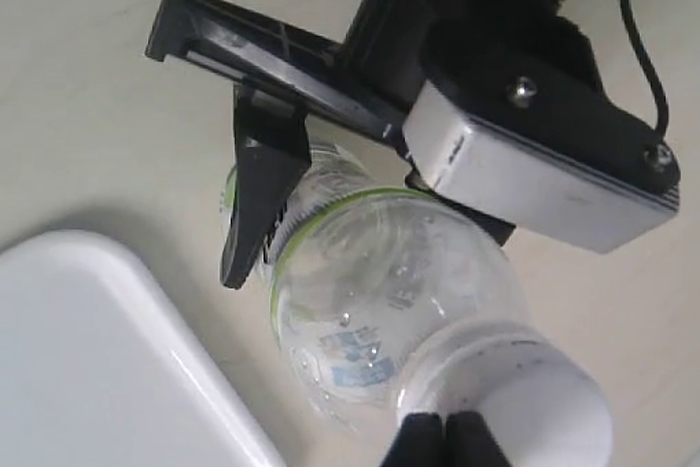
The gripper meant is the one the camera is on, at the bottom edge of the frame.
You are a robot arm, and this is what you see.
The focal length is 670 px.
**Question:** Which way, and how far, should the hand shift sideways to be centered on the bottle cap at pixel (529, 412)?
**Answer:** right by 0.014 m

